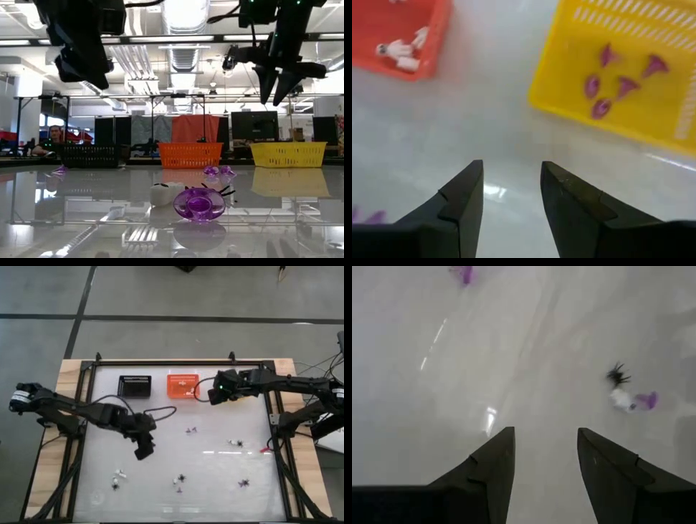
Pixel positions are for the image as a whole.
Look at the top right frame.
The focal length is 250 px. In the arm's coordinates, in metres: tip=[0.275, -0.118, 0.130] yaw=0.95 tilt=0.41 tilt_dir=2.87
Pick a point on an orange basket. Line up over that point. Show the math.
Orange basket: pixel (355, 34)
Spot straight below the gripper: (526, 155)
Offset right in the picture ≈ -0.181 m
Offset up in the picture ≈ 0.129 m
Picture right, in the arm's axes = (cos(yaw), sin(yaw)) = (cos(0.95), sin(0.95)) = (0.582, 0.813)
Picture up, in the arm's axes = (-sin(yaw), cos(yaw)) = (-0.813, 0.582)
Move = offset right · picture right + offset up · picture up = -0.181 · (0.582, 0.813) + 0.129 · (-0.813, 0.582) = (-0.210, -0.072) m
New position = tip + move = (0.275, -0.118) + (-0.210, -0.072) = (0.065, -0.190) m
Distance to move = √((-0.210)² + (-0.072)²) = 0.222 m
Lined up before moving (within 0.02 m)? 0.222 ≥ 0.02, so no
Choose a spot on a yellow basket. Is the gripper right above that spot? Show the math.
Yellow basket: pixel (638, 75)
Spot straight below the gripper: (526, 155)
Offset right in the picture ≈ 0.108 m
Offset up in the picture ≈ 0.079 m
Picture right, in the arm's axes = (cos(yaw), sin(yaw)) = (cos(0.95), sin(0.95)) = (0.582, 0.813)
Picture up, in the arm's axes = (-sin(yaw), cos(yaw)) = (-0.813, 0.582)
Move = offset right · picture right + offset up · picture up = 0.108 · (0.582, 0.813) + 0.079 · (-0.813, 0.582) = (-0.001, 0.134) m
New position = tip + move = (0.275, -0.118) + (-0.001, 0.134) = (0.274, 0.016) m
Distance to move = √((-0.001)² + 0.134²) = 0.134 m
Lined up (within 0.02 m)? 0.134 ≥ 0.02, so no
